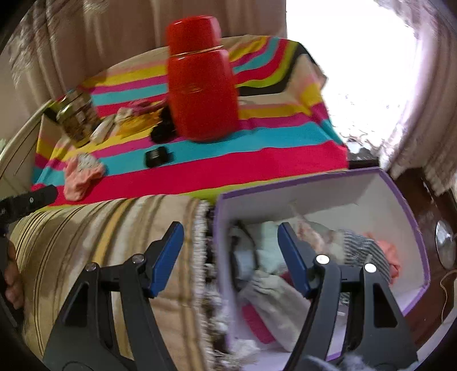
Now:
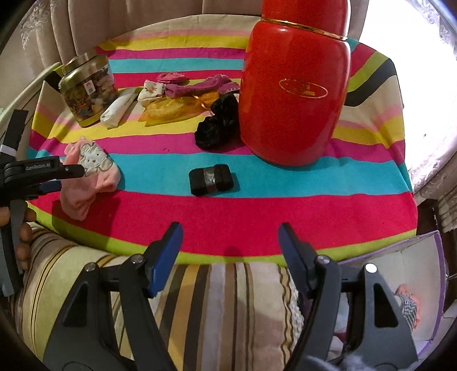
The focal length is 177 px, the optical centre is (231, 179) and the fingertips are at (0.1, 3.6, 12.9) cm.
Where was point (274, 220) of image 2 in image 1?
[198, 172]
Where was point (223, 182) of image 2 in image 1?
[162, 155]
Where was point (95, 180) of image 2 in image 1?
[89, 173]
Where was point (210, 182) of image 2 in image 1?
[154, 157]
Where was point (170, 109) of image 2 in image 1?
[136, 124]
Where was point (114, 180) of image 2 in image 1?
[101, 170]
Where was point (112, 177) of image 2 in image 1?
[99, 168]
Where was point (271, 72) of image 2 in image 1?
[180, 85]
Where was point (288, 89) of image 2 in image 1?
[193, 92]
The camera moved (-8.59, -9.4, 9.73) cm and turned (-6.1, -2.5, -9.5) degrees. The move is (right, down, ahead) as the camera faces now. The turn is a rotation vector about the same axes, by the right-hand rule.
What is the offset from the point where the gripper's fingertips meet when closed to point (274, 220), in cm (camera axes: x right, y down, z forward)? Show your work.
Same point in image 1: (198, 172)
Lens distortion: small
Corrected for the turn = (198, 172) rotated by (6.1, 2.5, 9.5) degrees = (209, 148)
Disparity in y = 148 - 220 = -72 px
Pixels from centre = 148 - 179 = -31 px
Depth = (focal length · move down - pixels from centre · move ahead) / disparity = (177 · (-9.4) - (-31) · 9.73) / (-72) = (-1663.8 - (-301.63)) / (-72) = -1362.17 / (-72) = 18.9 cm
Right of the camera ≈ 4.8 cm
Down from the camera ≈ 4.5 cm
Offset = (right, down, depth) - fingertips = (4.8, 4.5, 18.9) - (0.1, 3.6, 12.9) = (4.7, 0.9, 6.0) cm
Between the fingers? no
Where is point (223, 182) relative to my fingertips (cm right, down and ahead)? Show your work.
Same point in image 1: (162, 155)
Lens distortion: small
Corrected for the turn = (162, 155) rotated by (6.1, 2.5, 9.5) degrees = (176, 125)
Disparity in y = 125 - 182 = -57 px
Pixels from centre = 125 - 179 = -54 px
Depth = (focal length · move down - pixels from centre · move ahead) / disparity = (177 · (-9.4) - (-54) · 9.73) / (-57) = (-1663.8 - (-525.42)) / (-57) = -1138.38 / (-57) = 20.0 cm
Right of the camera = (x - centre x) · depth / focal length = (223 - 231) · 20.0 / 177 = -0.9 cm
Down from the camera = (y - centre y) · depth / focal length = (182 - 179) · 20.0 / 177 = 0.3 cm
Offset = (right, down, depth) - fingertips = (-0.9, 0.3, 20.0) - (0.1, 3.6, 12.9) = (-1.0, -3.3, 7.1) cm
Between the fingers? no
